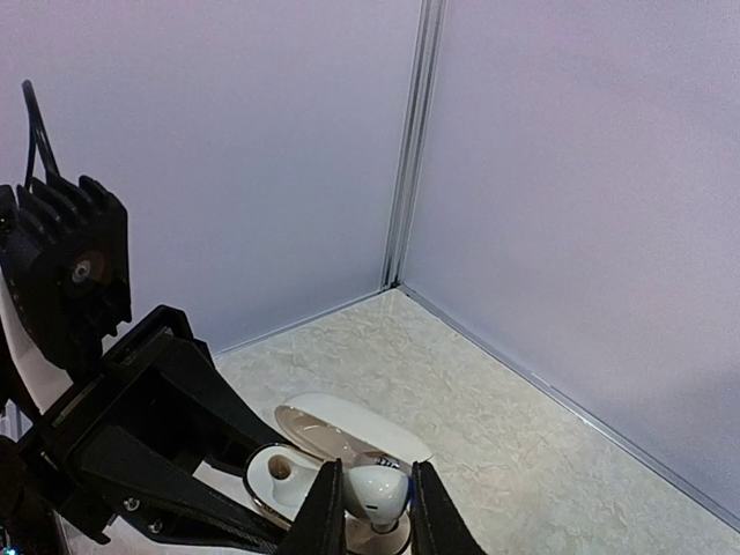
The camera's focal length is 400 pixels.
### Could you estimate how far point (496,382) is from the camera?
about 618 mm

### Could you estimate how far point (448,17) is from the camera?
about 582 mm

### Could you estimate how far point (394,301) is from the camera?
about 788 mm

